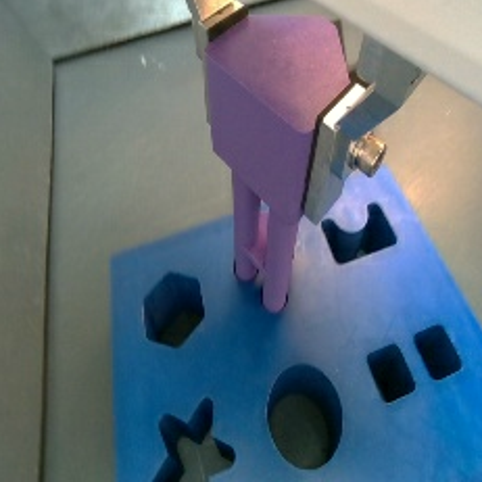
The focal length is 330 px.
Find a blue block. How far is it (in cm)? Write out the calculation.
Position in the image: (380, 336)
Edge pixels: (113, 325), (476, 325)
Apparent span = 476 - 113 = 363 px
Actual span ≈ 23.5 cm
Distance from the camera = focal length × actual span / apparent span = 330 × 23.5 / 363 = 21.4 cm
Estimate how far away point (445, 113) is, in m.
0.371
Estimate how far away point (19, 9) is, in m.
0.429
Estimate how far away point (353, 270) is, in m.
0.228
